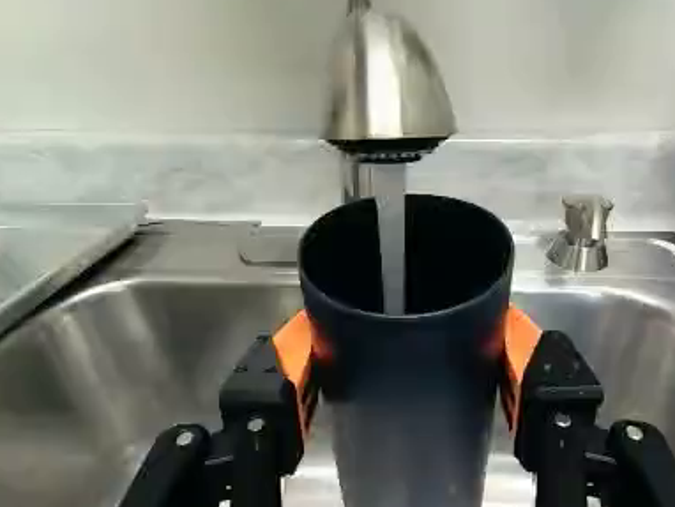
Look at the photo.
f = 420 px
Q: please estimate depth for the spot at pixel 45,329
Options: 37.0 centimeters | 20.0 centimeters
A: 37.0 centimeters
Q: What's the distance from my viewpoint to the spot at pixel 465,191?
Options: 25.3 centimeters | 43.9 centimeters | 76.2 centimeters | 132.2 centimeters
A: 43.9 centimeters
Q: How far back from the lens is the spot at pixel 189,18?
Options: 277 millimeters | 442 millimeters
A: 442 millimeters
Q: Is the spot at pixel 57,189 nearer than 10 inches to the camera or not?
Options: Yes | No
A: No
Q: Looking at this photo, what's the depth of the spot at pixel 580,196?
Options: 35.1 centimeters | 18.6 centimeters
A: 35.1 centimeters
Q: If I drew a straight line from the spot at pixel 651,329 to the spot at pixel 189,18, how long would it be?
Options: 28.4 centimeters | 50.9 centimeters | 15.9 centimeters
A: 50.9 centimeters
